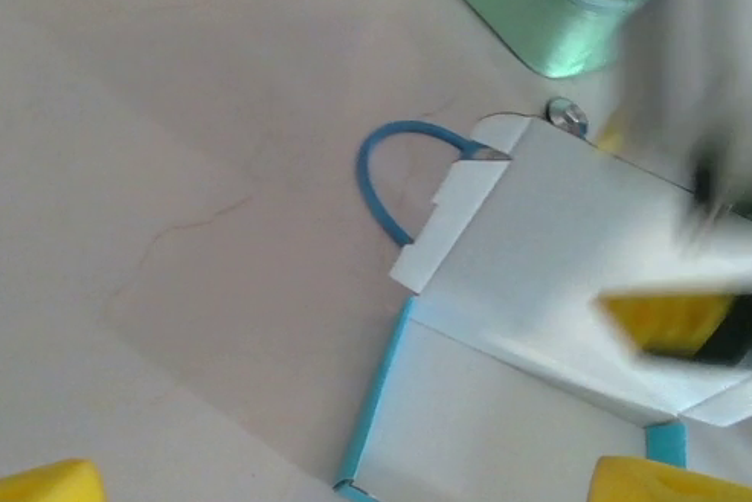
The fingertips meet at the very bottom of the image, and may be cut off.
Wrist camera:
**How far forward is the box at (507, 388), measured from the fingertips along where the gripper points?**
about 0.261 metres

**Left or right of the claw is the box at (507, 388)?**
right

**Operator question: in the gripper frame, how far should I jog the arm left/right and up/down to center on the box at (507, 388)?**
0.112 metres to the right, 0.178 metres down

